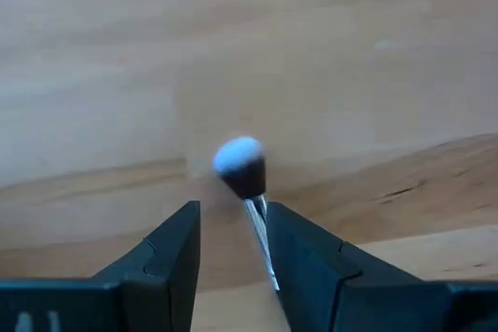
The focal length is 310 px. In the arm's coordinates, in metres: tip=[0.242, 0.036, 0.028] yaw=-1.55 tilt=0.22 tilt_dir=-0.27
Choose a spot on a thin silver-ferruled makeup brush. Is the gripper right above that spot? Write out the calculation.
Thin silver-ferruled makeup brush: pixel (238, 163)
Spot straight below the gripper: (227, 196)
Gap right in the image ~ 0.004 m
Gap up in the image ~ 0.016 m
Image right, in the arm's axes = (cos(yaw), sin(yaw)) = (cos(-1.55), sin(-1.55)) = (0.021, -1.000)
Image up, in the arm's axes = (-sin(yaw), cos(yaw)) = (1.000, 0.021)
Move = gap right * image right + gap up * image up = 0.004 * (0.021, -1.000) + 0.016 * (1.000, 0.021) = (0.016, -0.004) m
New position = tip + move = (0.242, 0.036) + (0.016, -0.004) = (0.258, 0.032) m
Distance to move = sqrt(0.016**2 + (-0.004)**2) = 0.016 m
Lined up (within 0.02 m)? 0.016 < 0.02, so yes
